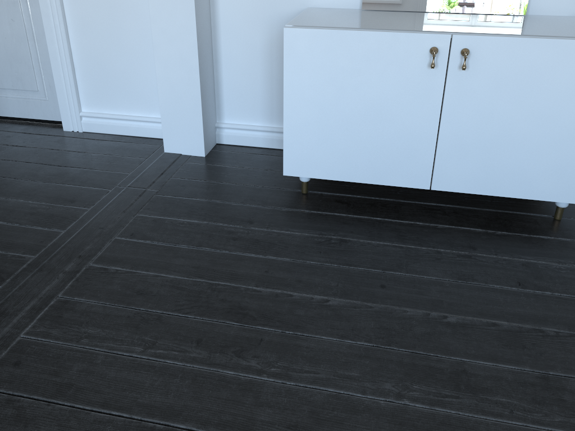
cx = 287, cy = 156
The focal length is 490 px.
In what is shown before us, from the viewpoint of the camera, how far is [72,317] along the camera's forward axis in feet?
4.83

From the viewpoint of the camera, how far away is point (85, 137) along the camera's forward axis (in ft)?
9.11

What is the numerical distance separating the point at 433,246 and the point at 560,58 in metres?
0.78

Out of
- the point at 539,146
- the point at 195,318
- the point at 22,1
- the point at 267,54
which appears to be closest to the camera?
the point at 195,318

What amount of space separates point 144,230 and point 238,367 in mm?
785

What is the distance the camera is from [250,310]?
4.93 feet

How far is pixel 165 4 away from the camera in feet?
7.42

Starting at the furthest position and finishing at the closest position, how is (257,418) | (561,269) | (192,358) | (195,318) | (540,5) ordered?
(540,5) → (561,269) → (195,318) → (192,358) → (257,418)

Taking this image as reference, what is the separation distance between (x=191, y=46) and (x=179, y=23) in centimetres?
12

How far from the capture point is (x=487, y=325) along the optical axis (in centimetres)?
145

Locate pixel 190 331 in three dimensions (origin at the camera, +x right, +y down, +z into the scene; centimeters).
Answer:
(-28, 50, 142)

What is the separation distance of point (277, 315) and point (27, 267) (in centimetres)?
89

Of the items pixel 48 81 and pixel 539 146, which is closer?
pixel 539 146

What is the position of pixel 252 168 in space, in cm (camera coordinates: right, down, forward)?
(-17, 6, 242)

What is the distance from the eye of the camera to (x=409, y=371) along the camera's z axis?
4.26 ft

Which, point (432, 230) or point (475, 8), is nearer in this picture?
point (432, 230)

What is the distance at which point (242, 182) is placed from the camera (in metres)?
2.28

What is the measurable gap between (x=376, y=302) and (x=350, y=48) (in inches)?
35.3

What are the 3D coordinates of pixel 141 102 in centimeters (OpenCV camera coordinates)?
(-80, -29, 272)

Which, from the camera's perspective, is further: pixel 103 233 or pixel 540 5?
pixel 540 5

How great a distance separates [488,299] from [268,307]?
693 mm

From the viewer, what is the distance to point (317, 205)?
2.09 meters

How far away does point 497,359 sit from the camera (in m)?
1.34
